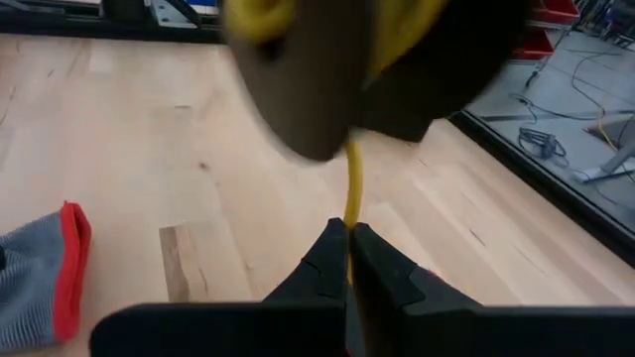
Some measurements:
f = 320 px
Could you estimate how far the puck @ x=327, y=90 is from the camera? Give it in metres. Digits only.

0.059

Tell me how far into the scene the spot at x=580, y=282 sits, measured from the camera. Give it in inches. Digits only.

9.8

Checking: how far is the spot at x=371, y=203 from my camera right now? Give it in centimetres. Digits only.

26.8

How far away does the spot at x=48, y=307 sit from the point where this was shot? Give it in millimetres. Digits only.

140

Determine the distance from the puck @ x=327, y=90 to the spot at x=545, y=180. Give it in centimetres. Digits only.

36.0

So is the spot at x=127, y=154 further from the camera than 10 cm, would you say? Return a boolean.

True

